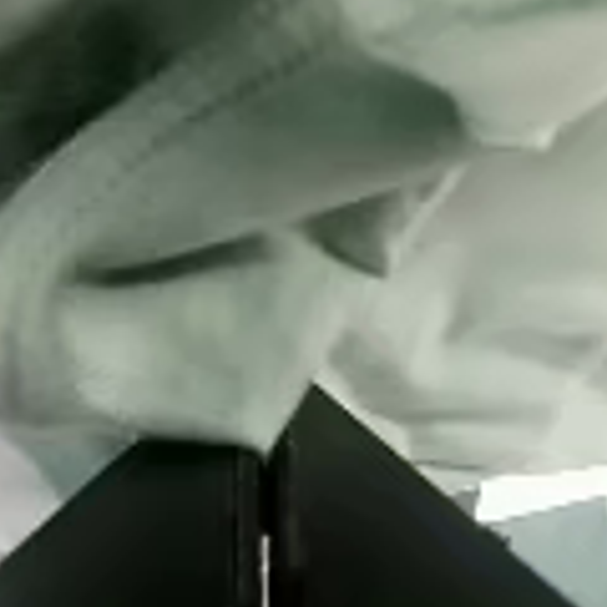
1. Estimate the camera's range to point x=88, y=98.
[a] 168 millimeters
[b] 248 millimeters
[a] 168 millimeters
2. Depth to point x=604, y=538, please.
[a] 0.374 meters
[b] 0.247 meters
[a] 0.374 meters
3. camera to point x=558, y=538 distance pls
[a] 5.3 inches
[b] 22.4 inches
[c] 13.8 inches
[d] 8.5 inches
[c] 13.8 inches
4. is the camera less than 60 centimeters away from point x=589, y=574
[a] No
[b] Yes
[b] Yes
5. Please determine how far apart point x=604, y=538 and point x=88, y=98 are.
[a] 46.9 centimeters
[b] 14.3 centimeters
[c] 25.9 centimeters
[c] 25.9 centimeters
